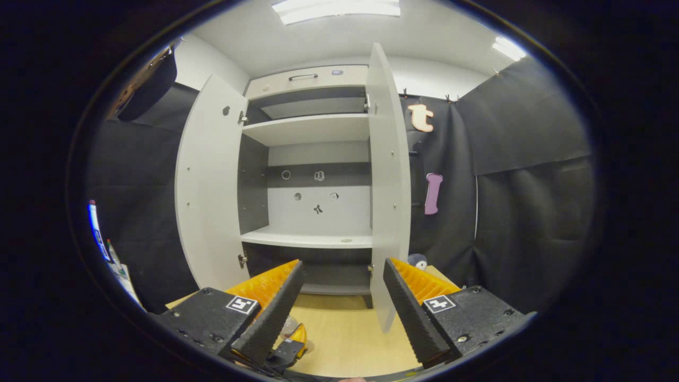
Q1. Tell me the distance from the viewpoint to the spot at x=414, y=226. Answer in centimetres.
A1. 102.6 cm

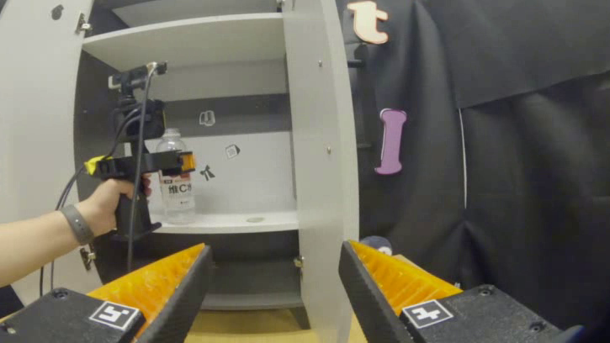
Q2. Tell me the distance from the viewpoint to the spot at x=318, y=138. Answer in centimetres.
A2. 30.9 cm

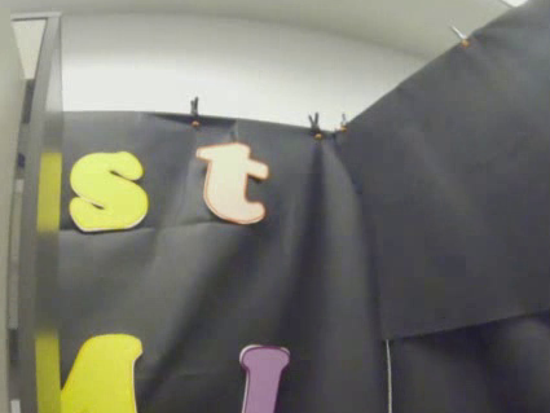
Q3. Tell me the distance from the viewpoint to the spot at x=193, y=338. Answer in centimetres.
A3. 83.0 cm

